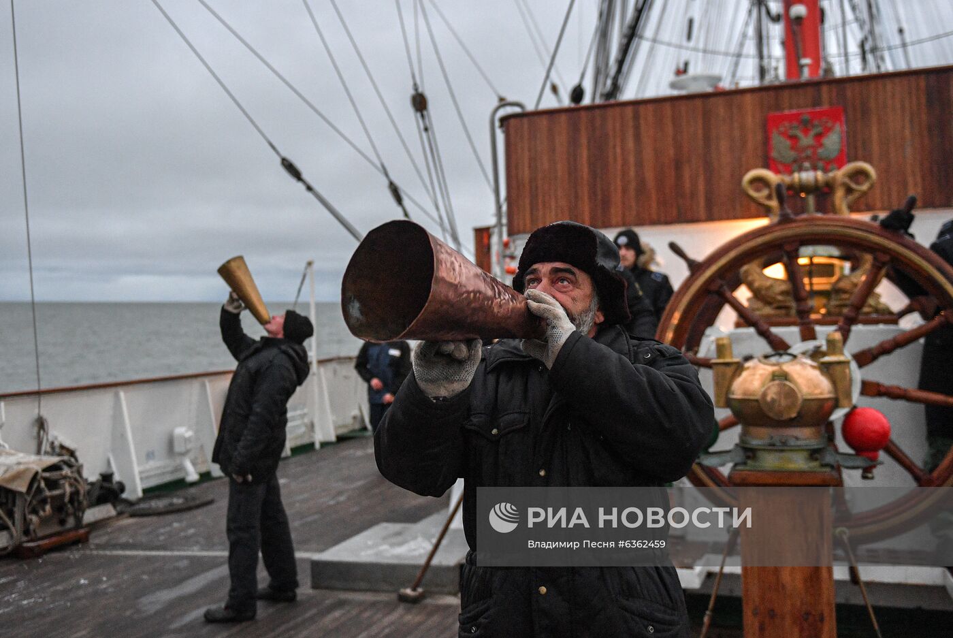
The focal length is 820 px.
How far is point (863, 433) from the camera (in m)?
2.482
